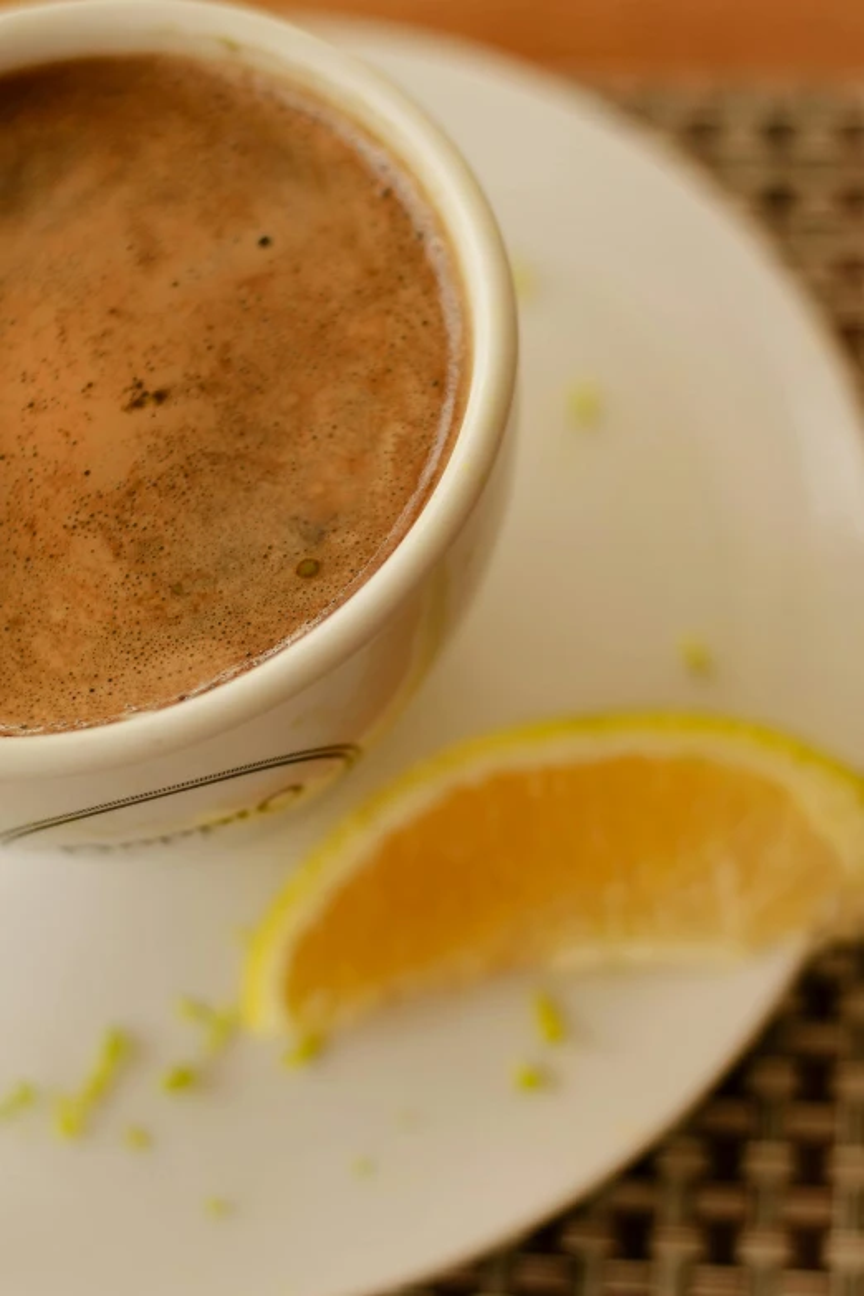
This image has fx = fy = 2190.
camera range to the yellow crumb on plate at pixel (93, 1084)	20 cm.
